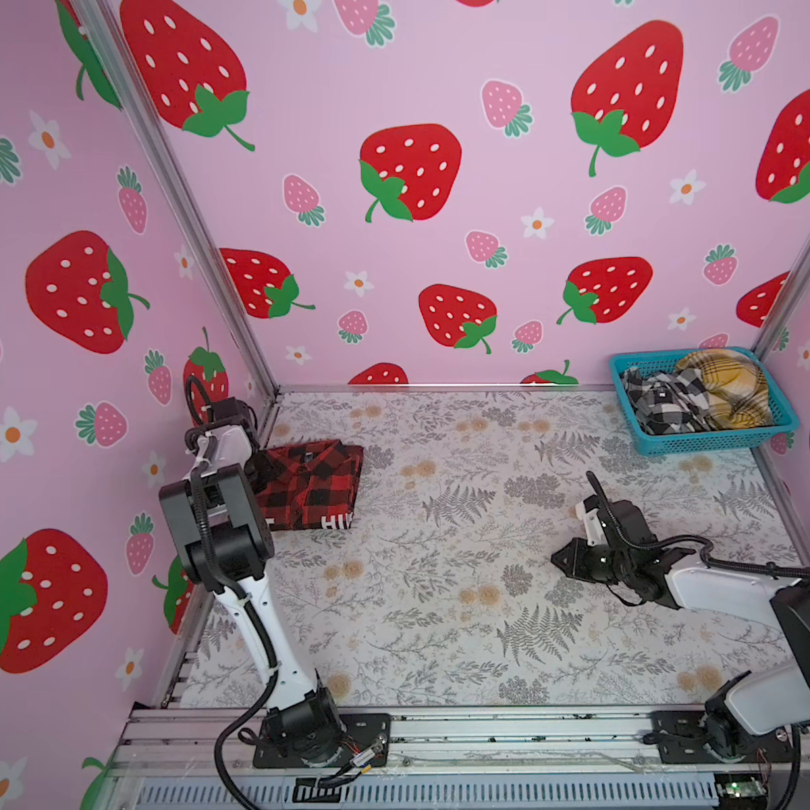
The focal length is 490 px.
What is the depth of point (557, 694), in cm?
79.9
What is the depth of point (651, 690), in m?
0.803
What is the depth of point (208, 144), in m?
0.825
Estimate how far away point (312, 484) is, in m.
1.002
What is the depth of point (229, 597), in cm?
59.3
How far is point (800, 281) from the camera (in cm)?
101.0
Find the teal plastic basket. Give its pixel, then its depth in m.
(688, 399), 1.090 m
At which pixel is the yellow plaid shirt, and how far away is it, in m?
(736, 393), 1.086 m
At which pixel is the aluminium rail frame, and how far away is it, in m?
(163, 759), 0.741 m
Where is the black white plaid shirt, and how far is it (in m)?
(663, 403), 1.064 m
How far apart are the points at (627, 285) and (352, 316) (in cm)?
61.1
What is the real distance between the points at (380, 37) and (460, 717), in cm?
105.1
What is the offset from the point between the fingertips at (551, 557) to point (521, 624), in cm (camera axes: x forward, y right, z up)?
-4.1, -5.8, -10.8
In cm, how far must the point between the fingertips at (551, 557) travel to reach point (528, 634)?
14.0
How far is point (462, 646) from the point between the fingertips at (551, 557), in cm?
22.2
